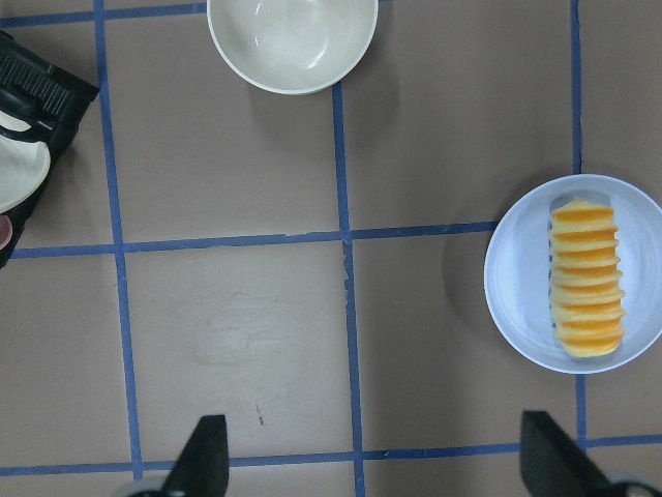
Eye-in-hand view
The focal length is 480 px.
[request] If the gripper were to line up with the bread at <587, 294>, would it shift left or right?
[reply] Right.
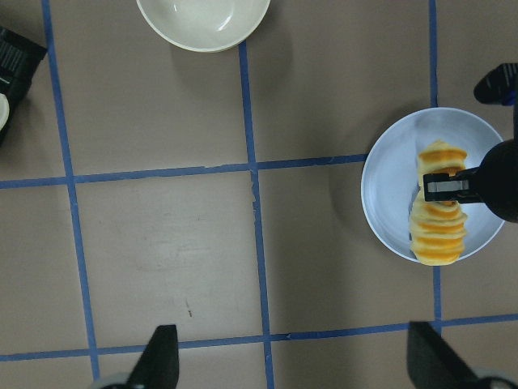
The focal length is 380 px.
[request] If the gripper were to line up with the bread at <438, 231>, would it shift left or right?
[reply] Right.
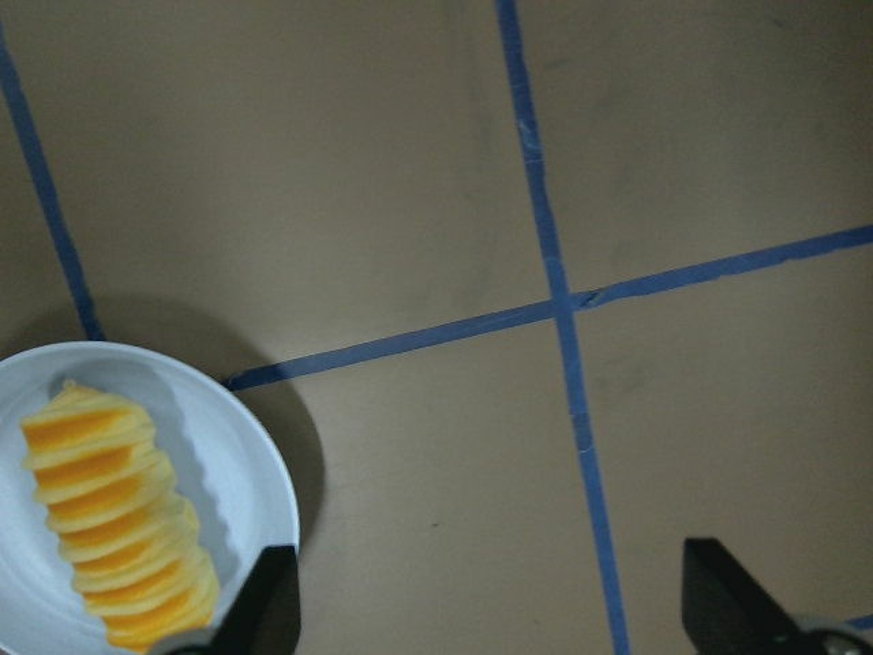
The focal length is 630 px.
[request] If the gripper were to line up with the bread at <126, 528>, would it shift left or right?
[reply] Left.
